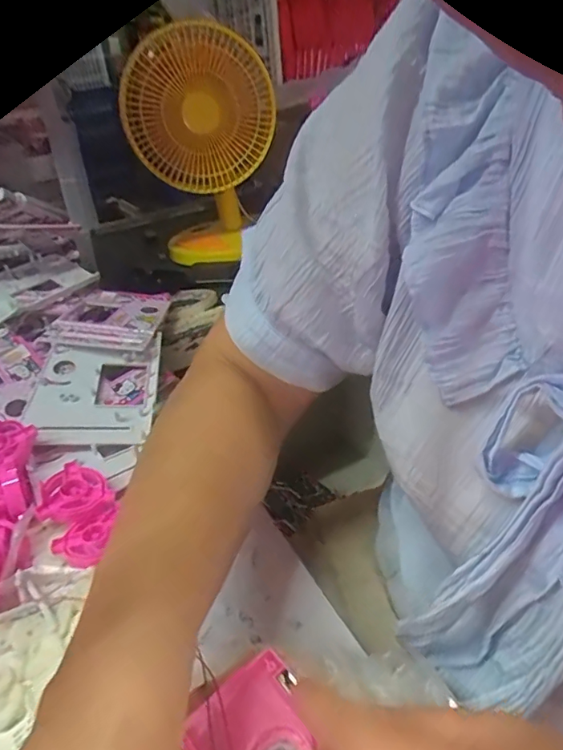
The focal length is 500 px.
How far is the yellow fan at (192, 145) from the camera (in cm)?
79.7
